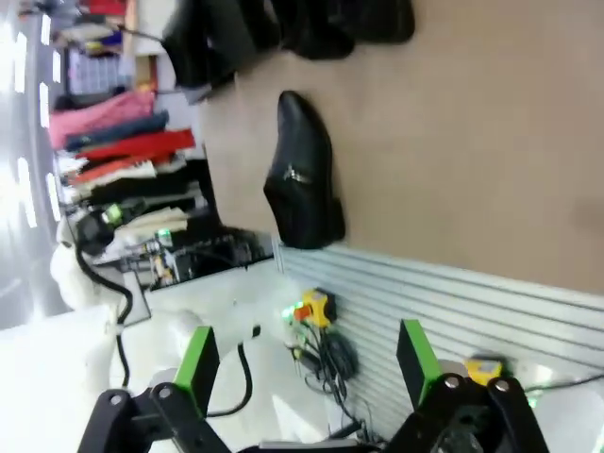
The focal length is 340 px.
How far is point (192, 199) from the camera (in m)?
2.18
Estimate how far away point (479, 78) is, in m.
0.30
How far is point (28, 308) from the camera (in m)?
3.23
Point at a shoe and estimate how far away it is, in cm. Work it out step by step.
Position in the image: (298, 189)
Endpoints: (268, 175), (332, 164)
Apparent size = sqrt((332 - 268)^2 + (175 - 164)^2) = 65 px
True size ≈ 10.2 cm
Depth = focal length * true size / apparent size = 340 * 10.2 / 65 = 53.4 cm
